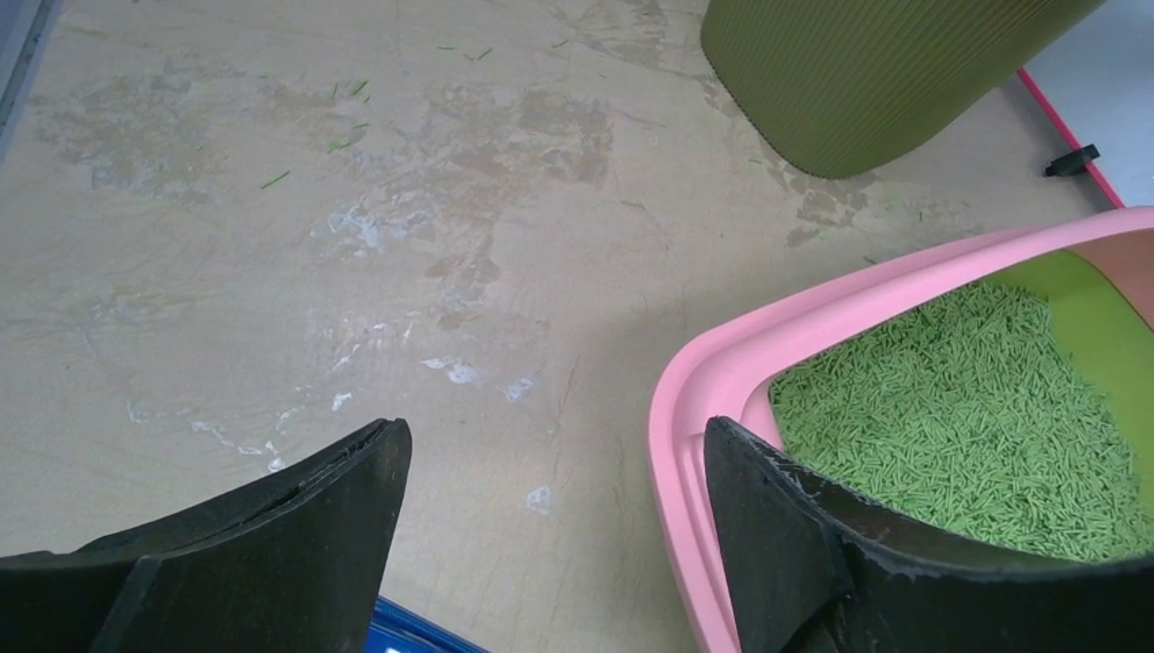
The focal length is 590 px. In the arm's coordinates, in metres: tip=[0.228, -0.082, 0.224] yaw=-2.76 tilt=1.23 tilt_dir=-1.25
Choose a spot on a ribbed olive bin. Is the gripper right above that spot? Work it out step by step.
Ribbed olive bin: pixel (851, 74)
Going straight down, the gripper lands at: (511, 511)
Error right in the picture ~ 0.205 m
Error up in the picture ~ 0.269 m
Picture right, in the arm's axes = (cos(yaw), sin(yaw)) = (cos(-2.76), sin(-2.76)) = (-0.928, -0.372)
Picture up, in the arm's axes = (-sin(yaw), cos(yaw)) = (0.372, -0.928)
Move = error right * picture right + error up * picture up = 0.205 * (-0.928, -0.372) + 0.269 * (0.372, -0.928) = (-0.090, -0.326) m
Goal = tip + move = (0.228, -0.082) + (-0.090, -0.326) = (0.138, -0.408) m
Length of the move = sqrt((-0.090)**2 + (-0.326)**2) = 0.338 m
Lined up (within 0.02 m)? 0.338 >= 0.02, so no
